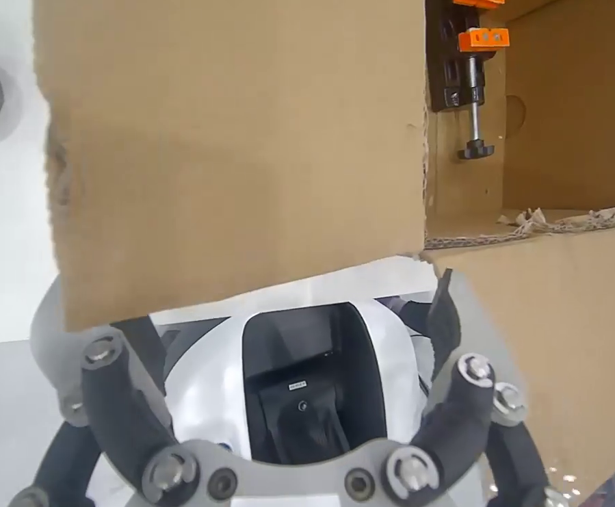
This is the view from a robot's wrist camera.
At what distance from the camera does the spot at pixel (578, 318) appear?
153mm, roughly.
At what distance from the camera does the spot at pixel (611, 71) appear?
289mm, roughly.
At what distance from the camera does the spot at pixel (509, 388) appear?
86mm, roughly.
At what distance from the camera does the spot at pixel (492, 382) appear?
83mm, roughly.
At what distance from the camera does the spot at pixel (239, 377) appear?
576mm, roughly.
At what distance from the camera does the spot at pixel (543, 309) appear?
143mm, roughly.
